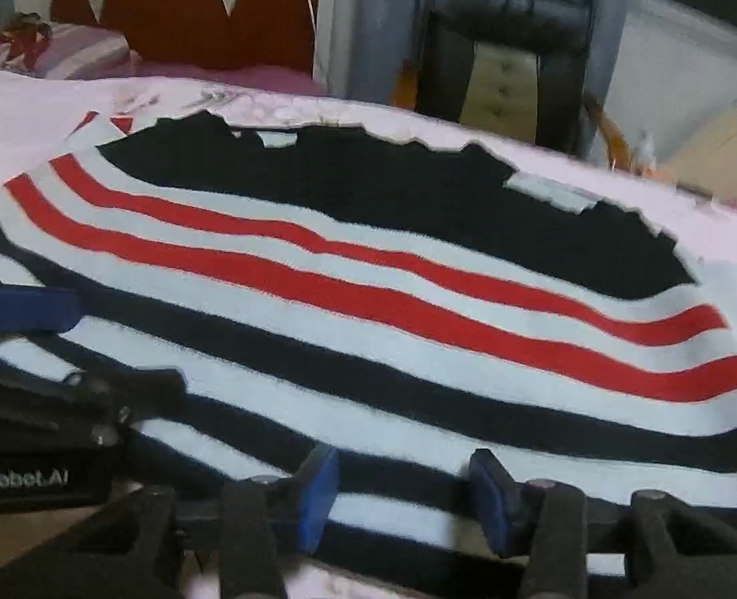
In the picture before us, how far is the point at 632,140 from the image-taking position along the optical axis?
4.817ft

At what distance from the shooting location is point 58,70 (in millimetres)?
1267

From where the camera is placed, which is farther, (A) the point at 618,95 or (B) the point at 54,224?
(A) the point at 618,95

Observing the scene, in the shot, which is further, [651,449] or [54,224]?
[54,224]

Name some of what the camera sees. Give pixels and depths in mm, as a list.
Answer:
- pillow [75,51]: 1317 mm
- red scalloped headboard [203,17]: 1563 mm

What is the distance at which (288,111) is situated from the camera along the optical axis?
0.431 metres

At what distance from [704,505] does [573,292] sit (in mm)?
126

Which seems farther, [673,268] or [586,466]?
[673,268]

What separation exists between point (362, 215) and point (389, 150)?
116 mm

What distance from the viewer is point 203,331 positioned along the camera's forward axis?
194 mm

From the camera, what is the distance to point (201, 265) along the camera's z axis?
8.69 inches

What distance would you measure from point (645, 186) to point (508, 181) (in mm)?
164

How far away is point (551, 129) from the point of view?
1.288 m

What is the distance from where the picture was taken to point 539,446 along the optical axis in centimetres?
16.8

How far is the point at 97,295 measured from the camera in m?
0.207

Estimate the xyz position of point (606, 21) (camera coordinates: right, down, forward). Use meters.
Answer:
(0.659, -0.824, 1.163)

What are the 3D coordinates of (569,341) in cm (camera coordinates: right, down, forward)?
(8.9, 1.8, 20.9)
